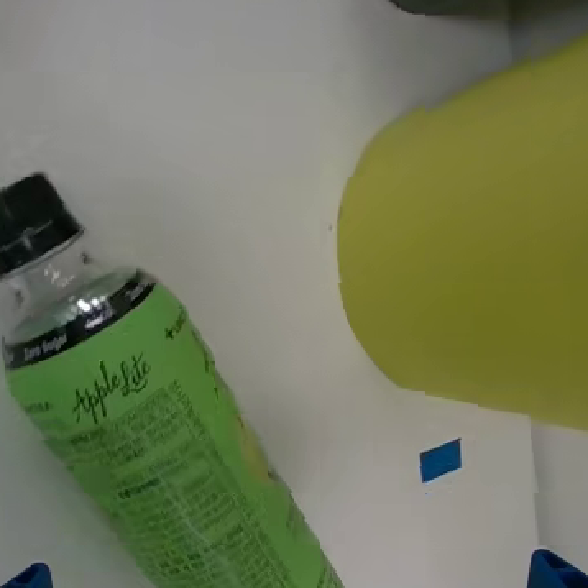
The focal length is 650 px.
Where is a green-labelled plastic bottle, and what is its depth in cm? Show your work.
Location: (171, 486)
Endpoints: (76, 479), (228, 387)
Span in the image = √((228 − 76)² + (479 − 387)²) = 178 px
Physical span ≈ 5.9 cm
Distance from the camera = focal length × physical span ÷ span in the image = 650 × 5.9 ÷ 178 = 21.5 cm
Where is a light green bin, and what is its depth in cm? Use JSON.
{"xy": [559, 275], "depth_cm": 22.5}
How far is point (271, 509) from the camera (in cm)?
23.3
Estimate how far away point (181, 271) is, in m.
0.273
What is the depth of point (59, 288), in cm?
19.8
